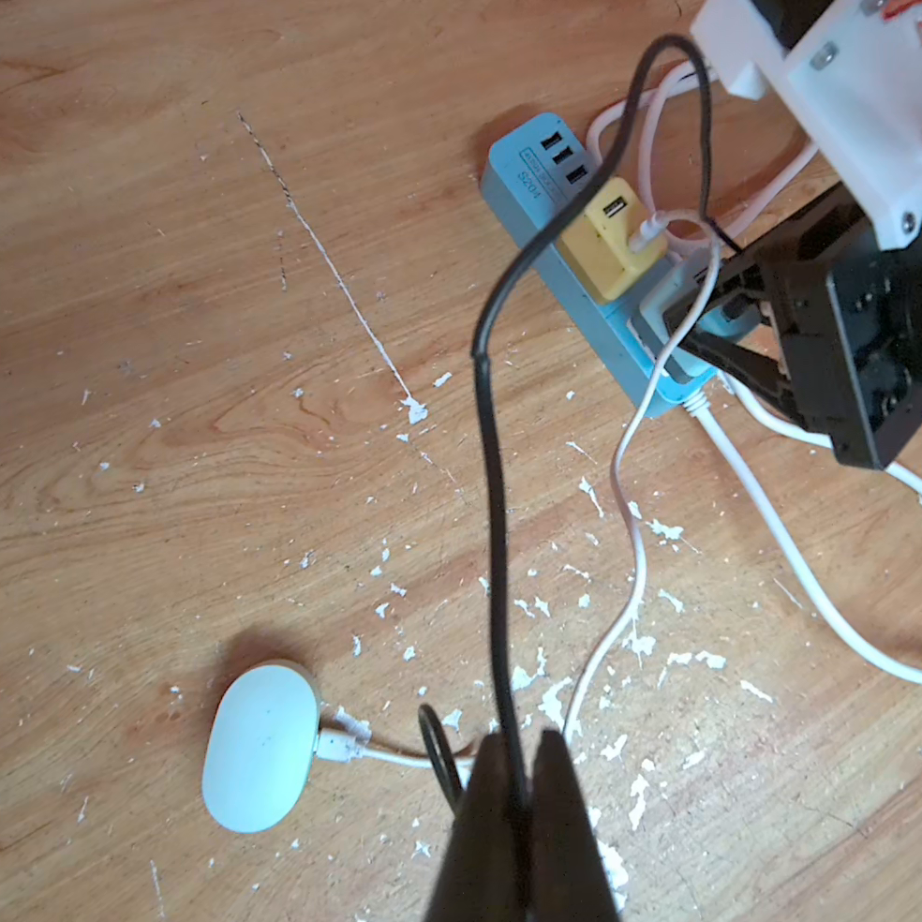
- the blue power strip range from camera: 32.9 cm
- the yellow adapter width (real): 4.3 cm
